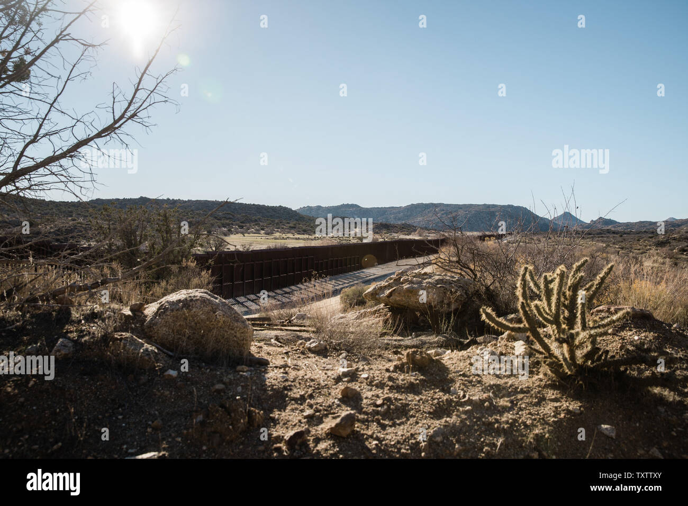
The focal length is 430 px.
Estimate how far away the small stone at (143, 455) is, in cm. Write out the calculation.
Edge pixels: (125, 457), (167, 455)
True span: about 29.5 cm
Apparent span = sqrt((167 - 125)^2 + (457 - 455)^2) = 42 px
Depth = focal length * true span / apparent span = 430 * 29.5 / 42 = 302.0 cm
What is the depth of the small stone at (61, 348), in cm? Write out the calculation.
Edge pixels: (68, 339), (57, 359)
True span: about 20.6 cm
Apparent span = sqrt((68 - 57)^2 + (359 - 339)^2) = 23 px
Depth = focal length * true span / apparent span = 430 * 20.6 / 23 = 385.1 cm
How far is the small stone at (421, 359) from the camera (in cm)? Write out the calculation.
Edge pixels: (404, 354), (434, 360)
True span: about 33.7 cm
Apparent span = sqrt((434 - 404)^2 + (360 - 354)^2) = 31 px
Depth = focal length * true span / apparent span = 430 * 33.7 / 31 = 467.5 cm
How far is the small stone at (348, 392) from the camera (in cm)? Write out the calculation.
Edge pixels: (339, 392), (360, 393)
True span: about 18.8 cm
Apparent span = sqrt((360 - 339)^2 + (393 - 392)^2) = 21 px
Depth = focal length * true span / apparent span = 430 * 18.8 / 21 = 385.0 cm
